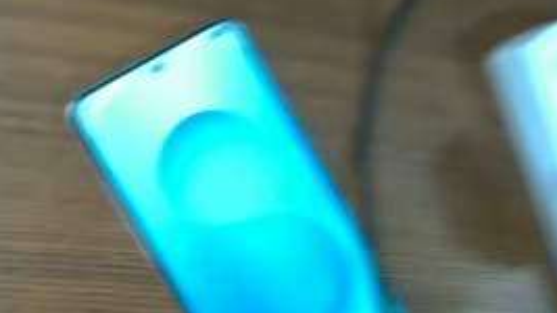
I'd like the distance from the camera to the spot at pixel (180, 122). Tell me briefly.
Approximately 24.5 centimetres.
What distance is the spot at pixel (474, 201) from the camera at? Tell me briefly.
I'd say 28.5 centimetres.
Depth reading at the spot at pixel (107, 51)? Tell me briefly.
Depth: 24.3 centimetres.
How far is the spot at pixel (107, 51) located from the spot at pixel (357, 161)? Tell me briefly.
Just about 10.6 centimetres.
Does the gap between the lens and the spot at pixel (357, 161) exceed 20 centimetres? Return a boolean.
True
What is the distance between the camera and the spot at pixel (174, 40)? Tell me briefly.
The spot at pixel (174, 40) sits about 25.1 centimetres away.
Taking depth into account, what's the distance between the spot at pixel (507, 303) and the spot at pixel (474, 201)? Tell me briefly.
roughly 4.4 centimetres
Guess how far the spot at pixel (507, 303) is from the lens. Tell me briefly.
I'd estimate 28.7 centimetres.
